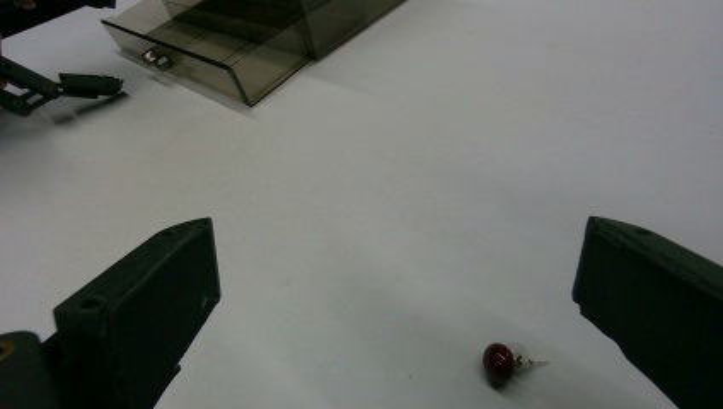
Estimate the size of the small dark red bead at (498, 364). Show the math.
True span ≈ 1.2 cm
Endpoints: (498, 343), (498, 384)
Span in pixels = 384 − 343 = 41 px
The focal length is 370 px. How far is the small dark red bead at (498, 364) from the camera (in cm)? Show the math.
Distance from the camera = focal length × true span ÷ span in pixels = 370 × 1.2 ÷ 41 = 10.8 cm
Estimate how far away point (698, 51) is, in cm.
21.0
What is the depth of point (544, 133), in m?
0.19
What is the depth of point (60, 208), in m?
0.22
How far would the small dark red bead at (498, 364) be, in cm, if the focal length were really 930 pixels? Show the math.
Distance from the camera = focal length × true span ÷ span in pixels = 930 × 1.2 ÷ 41 = 27.2 cm
